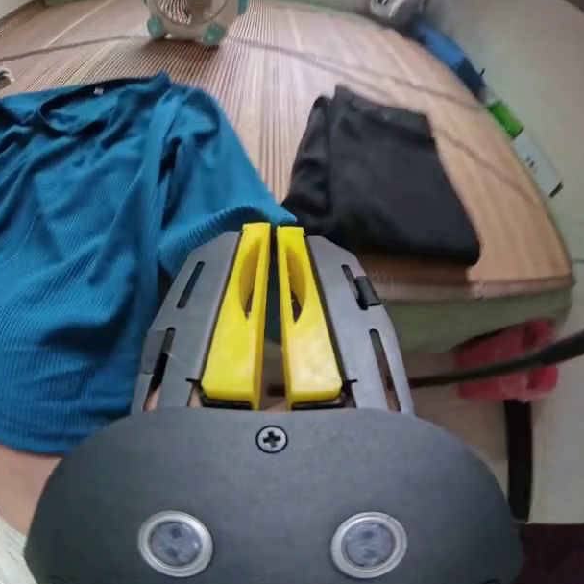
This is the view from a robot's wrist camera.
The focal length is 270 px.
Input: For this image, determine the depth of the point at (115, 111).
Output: Maybe 0.303 m.
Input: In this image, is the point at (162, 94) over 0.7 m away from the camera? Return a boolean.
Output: False
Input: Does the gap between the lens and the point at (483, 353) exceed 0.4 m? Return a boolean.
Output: True
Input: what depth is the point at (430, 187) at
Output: I'd estimate 0.379 m.
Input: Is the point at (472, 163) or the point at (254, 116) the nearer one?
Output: The point at (254, 116), I think.
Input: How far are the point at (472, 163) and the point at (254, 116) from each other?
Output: That's roughly 0.505 m.
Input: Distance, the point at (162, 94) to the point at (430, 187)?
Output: 0.471 m
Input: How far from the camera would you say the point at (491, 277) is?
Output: The depth is 0.400 m.
